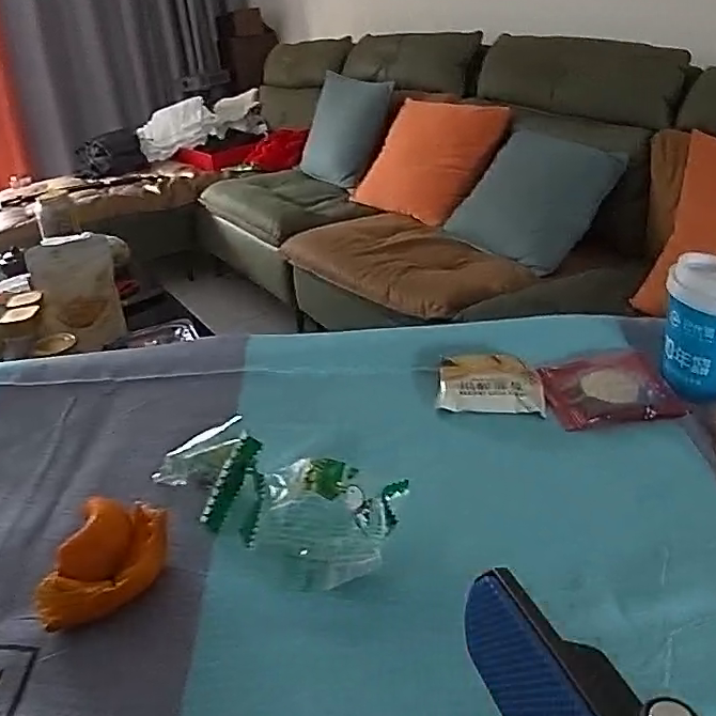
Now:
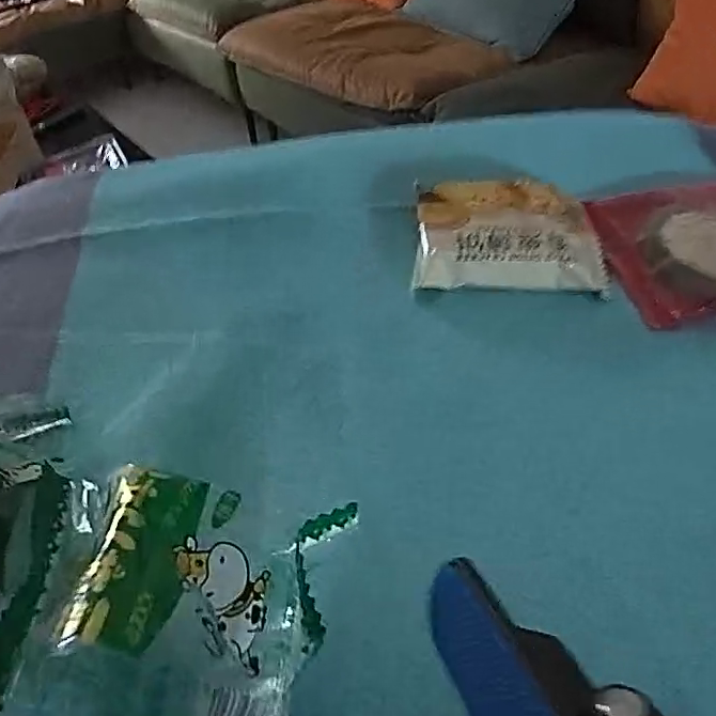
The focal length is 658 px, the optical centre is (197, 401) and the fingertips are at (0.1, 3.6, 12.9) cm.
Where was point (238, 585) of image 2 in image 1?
[359, 502]
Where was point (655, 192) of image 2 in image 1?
[584, 361]
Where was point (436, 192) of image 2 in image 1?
[451, 360]
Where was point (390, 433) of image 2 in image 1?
[422, 469]
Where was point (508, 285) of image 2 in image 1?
[487, 411]
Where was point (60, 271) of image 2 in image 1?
[231, 390]
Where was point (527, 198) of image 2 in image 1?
[502, 364]
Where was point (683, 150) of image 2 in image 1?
[610, 335]
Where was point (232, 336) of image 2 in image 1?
[338, 427]
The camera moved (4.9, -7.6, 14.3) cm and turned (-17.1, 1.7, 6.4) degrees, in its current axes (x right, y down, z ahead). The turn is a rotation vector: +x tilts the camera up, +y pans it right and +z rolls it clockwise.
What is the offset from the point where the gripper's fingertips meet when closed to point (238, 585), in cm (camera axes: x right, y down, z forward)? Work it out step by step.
In image 1: (359, 502)
Lens distortion: small
With the camera's turn undone = (359, 502) rotated by (17.1, -1.7, -6.4) degrees = (338, 287)
Disparity in y = 287 - 585 = -298 px
Pixels from centre = 287 - 401 = -114 px
Depth = (focal length * move down - pixels from centre * move ahead) / disparity = (658 * (-7.6) - (-114) * 14.3) / (-298) = (-5000.8 - (-1630.2)) / (-298) = -3370.6 / (-298) = 11.3 cm
Right of the camera = (x - centre x) * depth / focal length = (238 - 197) * 11.3 / 658 = 0.7 cm
Down from the camera = (y - centre y) * depth / focal length = (585 - 401) * 11.3 / 658 = 3.2 cm
Offset = (right, down, depth) - fingertips = (0.7, 3.2, 11.3) - (0.1, 3.6, 12.9) = (0.6, -0.4, -1.6) cm
Would the fingertips close on that exact spot? yes
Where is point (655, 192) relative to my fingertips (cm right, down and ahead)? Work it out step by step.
In image 1: (584, 361)
Lens distortion: too large to triangulate
Depth by eye ≈ 18.6 cm
Right of the camera ≈ 16.6 cm
Down from the camera ≈ -7.6 cm
Offset = (right, down, depth) - fingertips = (16.6, -7.6, 18.6) - (0.1, 3.6, 12.9) = (16.5, -11.2, 5.7) cm
Would the fingertips close on that exact spot? no
